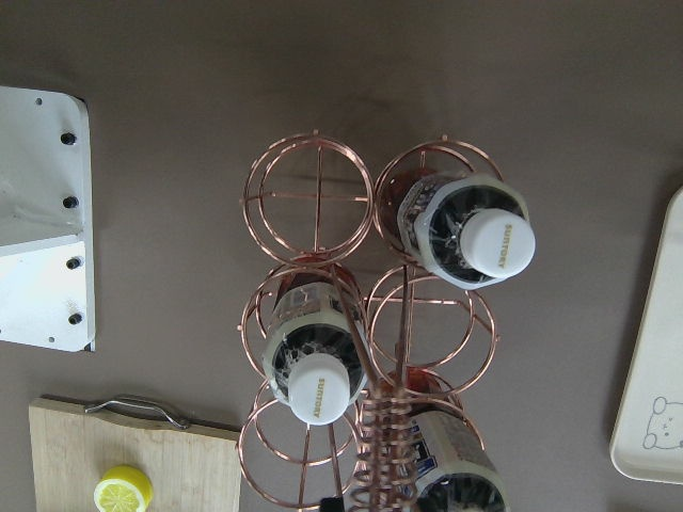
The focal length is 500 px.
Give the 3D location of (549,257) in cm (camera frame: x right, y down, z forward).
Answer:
(19.0, -0.1, 45.6)

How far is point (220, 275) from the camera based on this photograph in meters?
0.49

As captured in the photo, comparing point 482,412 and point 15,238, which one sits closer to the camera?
point 15,238

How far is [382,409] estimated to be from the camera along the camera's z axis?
0.696 ft

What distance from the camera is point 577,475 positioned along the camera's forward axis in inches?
20.34

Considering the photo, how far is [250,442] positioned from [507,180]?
1.253 ft

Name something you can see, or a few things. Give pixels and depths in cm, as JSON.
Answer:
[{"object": "handle", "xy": [384, 459], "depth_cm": 20.1}]

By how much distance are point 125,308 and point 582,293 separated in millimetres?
452

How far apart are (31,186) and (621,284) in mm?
563

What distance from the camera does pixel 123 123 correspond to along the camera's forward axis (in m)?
0.46

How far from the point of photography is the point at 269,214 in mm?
472

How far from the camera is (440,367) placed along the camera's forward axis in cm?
49.8

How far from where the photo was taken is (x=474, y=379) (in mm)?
488

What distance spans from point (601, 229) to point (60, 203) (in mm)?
506

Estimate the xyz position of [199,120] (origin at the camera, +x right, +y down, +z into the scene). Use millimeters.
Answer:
(-130, -127, 452)

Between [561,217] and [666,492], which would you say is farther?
[666,492]

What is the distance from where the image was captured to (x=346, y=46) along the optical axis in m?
0.42

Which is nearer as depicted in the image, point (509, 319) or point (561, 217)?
point (561, 217)
